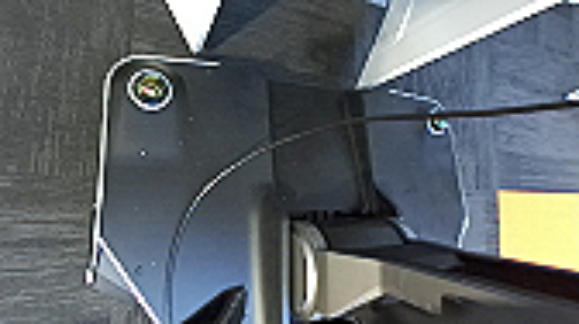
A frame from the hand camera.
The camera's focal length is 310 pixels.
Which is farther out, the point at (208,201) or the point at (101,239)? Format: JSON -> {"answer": "point at (208,201)"}
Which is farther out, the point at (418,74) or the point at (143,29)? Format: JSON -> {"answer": "point at (418,74)"}
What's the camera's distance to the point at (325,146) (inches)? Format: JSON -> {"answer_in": 22.0}
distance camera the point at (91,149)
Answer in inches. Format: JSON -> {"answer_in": 24.1}
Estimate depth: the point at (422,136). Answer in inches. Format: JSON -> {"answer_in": 24.5}
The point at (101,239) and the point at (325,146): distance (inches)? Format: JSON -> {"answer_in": 14.6}
